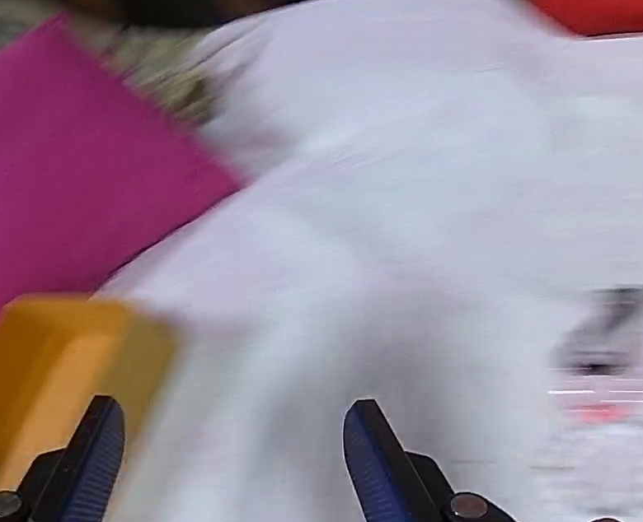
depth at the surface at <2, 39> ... 74.4 centimeters
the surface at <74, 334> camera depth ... 44.8 centimeters
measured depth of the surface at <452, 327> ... 32.1 centimeters
